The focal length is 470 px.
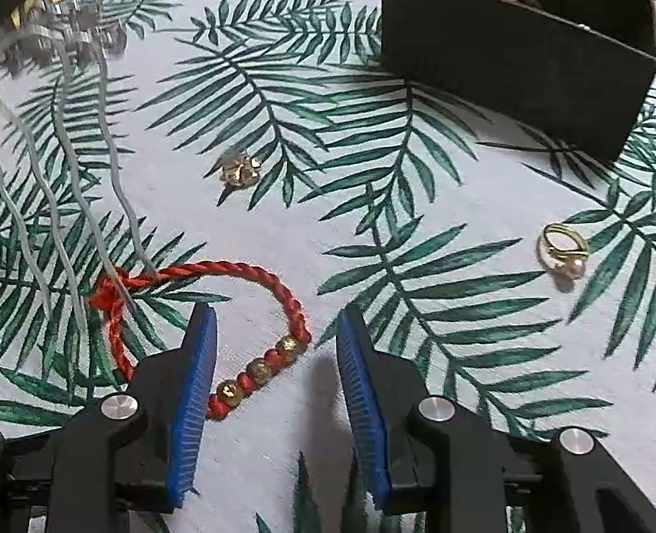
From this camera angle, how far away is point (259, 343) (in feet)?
0.468

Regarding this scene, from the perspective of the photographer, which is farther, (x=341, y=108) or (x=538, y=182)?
(x=341, y=108)

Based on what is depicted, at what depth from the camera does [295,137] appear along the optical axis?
0.637 feet

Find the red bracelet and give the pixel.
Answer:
(246, 276)

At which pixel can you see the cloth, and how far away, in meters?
(430, 299), 0.151 meters

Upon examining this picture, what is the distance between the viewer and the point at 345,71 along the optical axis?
222 millimetres

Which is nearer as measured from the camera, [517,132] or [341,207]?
[341,207]

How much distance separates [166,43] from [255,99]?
0.291ft

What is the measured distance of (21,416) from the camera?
12.4 cm

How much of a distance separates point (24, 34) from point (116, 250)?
8.5cm

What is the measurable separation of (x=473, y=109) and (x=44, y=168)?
203mm

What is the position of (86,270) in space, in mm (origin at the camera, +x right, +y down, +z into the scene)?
(-88, 3, 157)

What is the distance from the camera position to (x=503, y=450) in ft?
0.249

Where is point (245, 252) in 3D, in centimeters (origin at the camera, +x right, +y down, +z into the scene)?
(-2.8, -0.5, 16.2)

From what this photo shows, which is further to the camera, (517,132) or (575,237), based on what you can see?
(517,132)

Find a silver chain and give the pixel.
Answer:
(47, 53)

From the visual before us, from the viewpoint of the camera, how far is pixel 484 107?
0.674 feet

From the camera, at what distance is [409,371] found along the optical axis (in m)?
0.098

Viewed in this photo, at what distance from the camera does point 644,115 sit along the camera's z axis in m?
0.207

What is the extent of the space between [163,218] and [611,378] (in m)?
0.170
